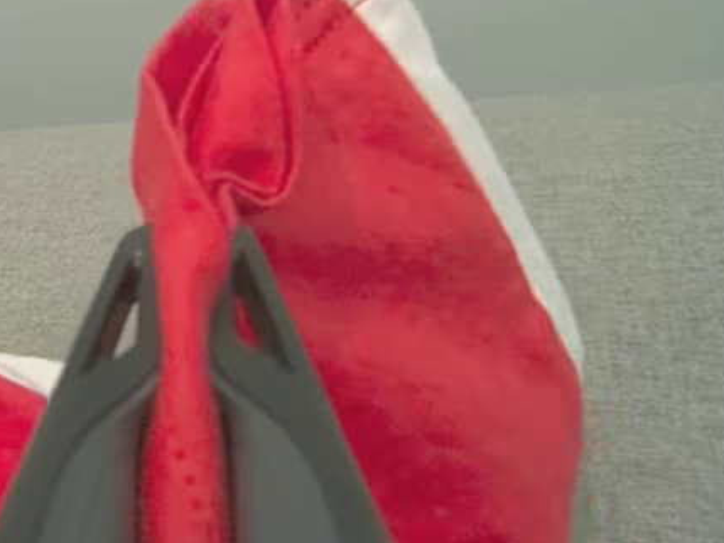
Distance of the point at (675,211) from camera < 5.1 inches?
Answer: no
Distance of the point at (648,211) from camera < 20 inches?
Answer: yes
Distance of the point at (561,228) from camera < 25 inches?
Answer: yes
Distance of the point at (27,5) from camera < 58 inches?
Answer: yes
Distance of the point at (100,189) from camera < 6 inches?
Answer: no
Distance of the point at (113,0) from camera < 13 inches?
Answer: no
